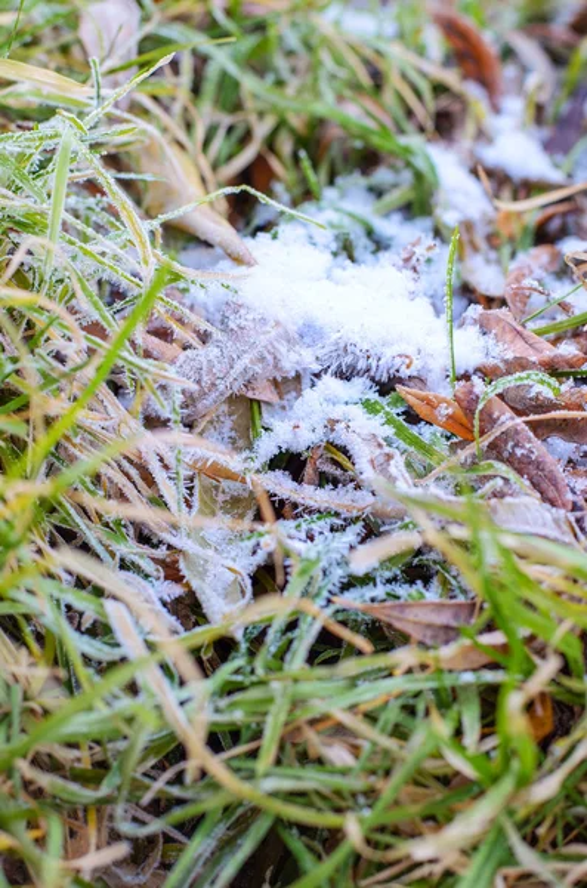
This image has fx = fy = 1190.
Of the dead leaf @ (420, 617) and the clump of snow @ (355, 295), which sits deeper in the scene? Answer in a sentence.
Checking the dead leaf @ (420, 617) against the clump of snow @ (355, 295), the farther from the camera turns out to be the clump of snow.
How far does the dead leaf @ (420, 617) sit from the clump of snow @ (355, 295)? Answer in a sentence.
The distance from the clump of snow @ (355, 295) to the dead leaf @ (420, 617) is 13.1 centimeters.
